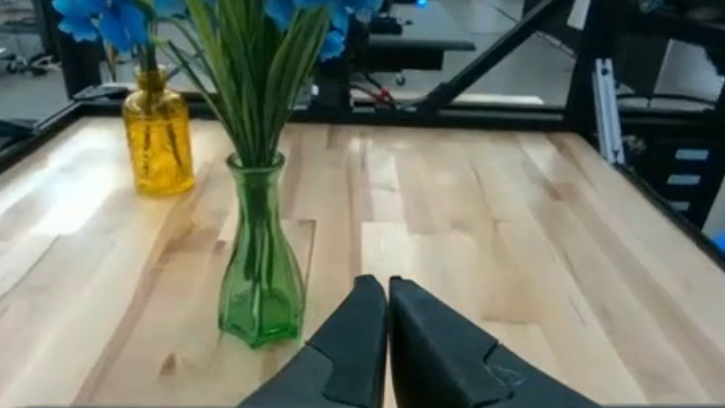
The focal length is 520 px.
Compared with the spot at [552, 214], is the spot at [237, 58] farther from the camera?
No.

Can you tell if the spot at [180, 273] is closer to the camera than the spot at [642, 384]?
No.

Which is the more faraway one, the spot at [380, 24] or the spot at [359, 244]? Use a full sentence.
In terms of distance to the camera, between the spot at [380, 24] and the spot at [359, 244] the larger belongs to the spot at [380, 24].

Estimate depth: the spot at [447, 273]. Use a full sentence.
Along the camera's viewing axis, the spot at [447, 273] is 44.2 centimetres out.

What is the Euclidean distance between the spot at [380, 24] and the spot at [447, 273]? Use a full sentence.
A straight line from the spot at [380, 24] to the spot at [447, 273] would be 71.4 centimetres long.

